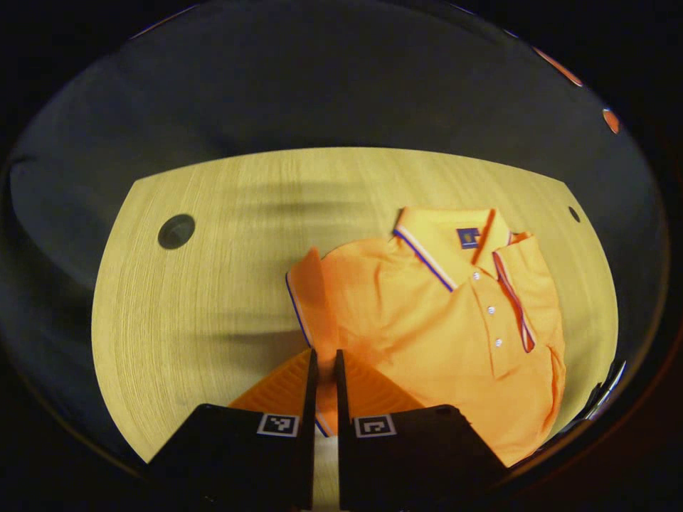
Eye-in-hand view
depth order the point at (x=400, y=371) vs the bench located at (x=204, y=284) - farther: the bench located at (x=204, y=284)
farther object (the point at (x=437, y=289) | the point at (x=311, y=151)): the point at (x=311, y=151)
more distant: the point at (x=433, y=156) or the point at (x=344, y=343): the point at (x=433, y=156)
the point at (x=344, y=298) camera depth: 9 inches
